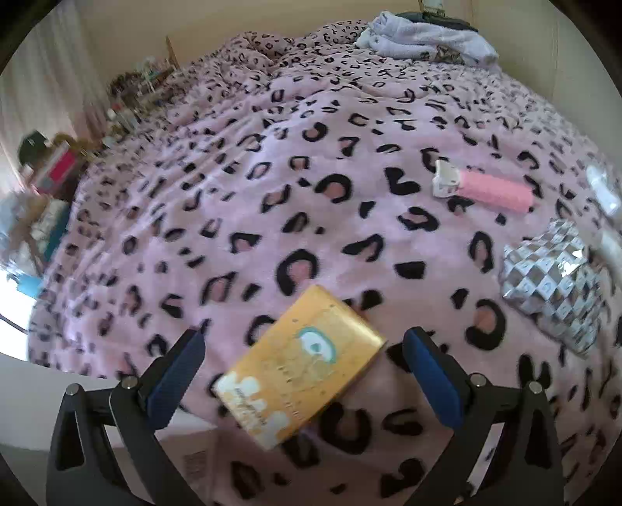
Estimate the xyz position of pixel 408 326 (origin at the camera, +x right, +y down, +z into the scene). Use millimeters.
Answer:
(66, 42, 138)

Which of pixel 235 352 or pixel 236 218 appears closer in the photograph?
pixel 235 352

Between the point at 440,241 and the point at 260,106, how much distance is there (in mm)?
410

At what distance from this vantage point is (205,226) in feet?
0.782

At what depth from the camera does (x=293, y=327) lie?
0.111 m

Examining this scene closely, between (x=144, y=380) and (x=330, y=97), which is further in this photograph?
(x=330, y=97)

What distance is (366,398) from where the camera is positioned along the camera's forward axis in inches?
4.88

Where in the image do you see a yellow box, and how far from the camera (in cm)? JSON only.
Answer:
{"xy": [301, 364], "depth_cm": 10.3}

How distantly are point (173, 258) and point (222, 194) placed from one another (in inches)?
3.59

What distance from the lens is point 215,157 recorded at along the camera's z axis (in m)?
0.317

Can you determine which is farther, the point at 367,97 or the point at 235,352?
the point at 367,97

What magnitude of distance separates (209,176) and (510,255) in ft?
1.127

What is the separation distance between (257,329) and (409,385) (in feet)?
0.359

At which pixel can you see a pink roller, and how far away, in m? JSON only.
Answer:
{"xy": [500, 192], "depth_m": 0.155}

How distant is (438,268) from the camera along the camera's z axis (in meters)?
0.153

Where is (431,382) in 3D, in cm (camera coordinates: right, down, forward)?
(5.1, 4.9, 7.8)

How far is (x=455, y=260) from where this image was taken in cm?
15.2

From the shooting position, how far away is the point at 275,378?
0.103 meters

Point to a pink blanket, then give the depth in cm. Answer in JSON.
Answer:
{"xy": [241, 187], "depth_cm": 25.1}

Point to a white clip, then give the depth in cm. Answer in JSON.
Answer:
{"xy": [446, 180], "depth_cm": 17.4}

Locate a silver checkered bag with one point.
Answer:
[552,284]

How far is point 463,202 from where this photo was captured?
0.589 ft
